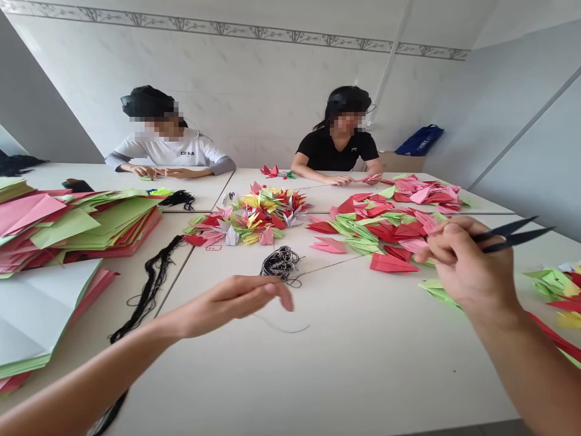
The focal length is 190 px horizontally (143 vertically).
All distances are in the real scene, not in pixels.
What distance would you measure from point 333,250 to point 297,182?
23.63 inches

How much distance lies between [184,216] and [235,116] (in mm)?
1530

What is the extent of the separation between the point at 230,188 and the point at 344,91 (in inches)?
31.90

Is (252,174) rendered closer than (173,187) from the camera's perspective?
No

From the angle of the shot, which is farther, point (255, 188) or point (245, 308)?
point (255, 188)

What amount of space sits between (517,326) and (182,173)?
109.2 cm

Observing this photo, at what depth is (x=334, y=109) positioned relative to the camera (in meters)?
1.054

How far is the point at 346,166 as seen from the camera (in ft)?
4.096

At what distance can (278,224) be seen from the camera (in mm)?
603

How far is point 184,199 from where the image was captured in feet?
2.384

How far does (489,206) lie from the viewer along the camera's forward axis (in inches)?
32.15

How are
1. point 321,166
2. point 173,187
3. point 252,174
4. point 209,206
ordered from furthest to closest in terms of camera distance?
point 321,166, point 252,174, point 173,187, point 209,206

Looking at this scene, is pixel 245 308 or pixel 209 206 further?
pixel 209 206

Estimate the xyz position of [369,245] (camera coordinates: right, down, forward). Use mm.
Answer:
(220, 102, 522)

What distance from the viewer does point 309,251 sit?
0.512 metres

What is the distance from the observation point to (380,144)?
6.807 ft

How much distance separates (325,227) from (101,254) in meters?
0.564

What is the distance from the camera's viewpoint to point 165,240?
0.541 m

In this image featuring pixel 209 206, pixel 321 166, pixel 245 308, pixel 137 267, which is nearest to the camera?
pixel 245 308

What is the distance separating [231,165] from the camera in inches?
43.46

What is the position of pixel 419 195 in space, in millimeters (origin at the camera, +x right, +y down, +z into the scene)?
(572, -132, 833)

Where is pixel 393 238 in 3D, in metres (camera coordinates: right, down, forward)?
(0.292, 0.077, 0.533)

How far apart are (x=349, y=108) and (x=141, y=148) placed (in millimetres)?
1153
